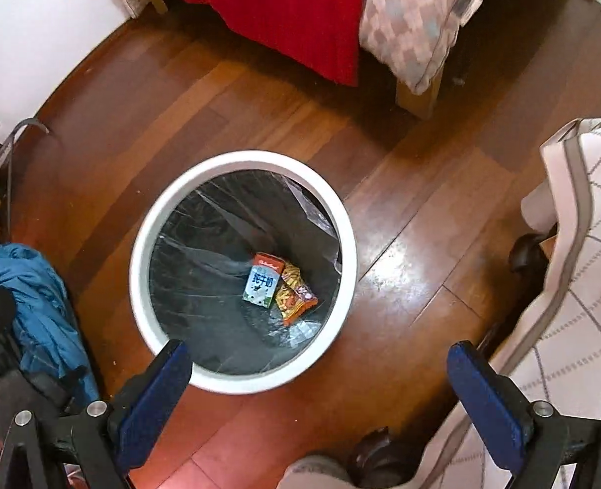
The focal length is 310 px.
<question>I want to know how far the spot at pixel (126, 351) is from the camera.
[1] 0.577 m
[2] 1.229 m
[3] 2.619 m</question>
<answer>1</answer>
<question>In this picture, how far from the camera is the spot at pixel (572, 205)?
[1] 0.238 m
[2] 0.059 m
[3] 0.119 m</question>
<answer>1</answer>
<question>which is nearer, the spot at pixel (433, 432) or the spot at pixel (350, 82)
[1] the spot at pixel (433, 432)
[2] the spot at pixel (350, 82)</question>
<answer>1</answer>
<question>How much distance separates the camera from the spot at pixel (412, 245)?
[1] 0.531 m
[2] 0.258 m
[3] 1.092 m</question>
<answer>1</answer>
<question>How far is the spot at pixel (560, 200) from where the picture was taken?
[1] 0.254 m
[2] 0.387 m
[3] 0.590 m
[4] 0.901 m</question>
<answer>1</answer>
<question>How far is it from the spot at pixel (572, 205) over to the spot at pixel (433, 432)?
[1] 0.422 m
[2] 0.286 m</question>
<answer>1</answer>
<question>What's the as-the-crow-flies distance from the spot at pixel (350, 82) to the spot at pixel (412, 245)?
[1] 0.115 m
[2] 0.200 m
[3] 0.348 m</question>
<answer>3</answer>
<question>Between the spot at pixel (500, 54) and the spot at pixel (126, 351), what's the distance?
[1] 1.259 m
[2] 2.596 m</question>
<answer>1</answer>
